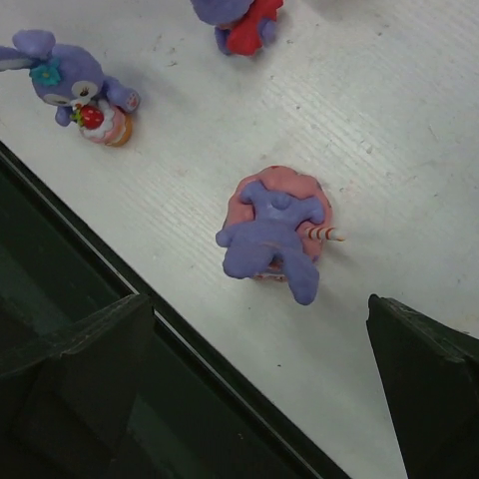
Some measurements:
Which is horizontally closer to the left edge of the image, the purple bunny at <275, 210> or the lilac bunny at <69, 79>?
The lilac bunny
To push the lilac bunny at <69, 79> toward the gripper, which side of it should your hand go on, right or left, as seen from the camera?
Left
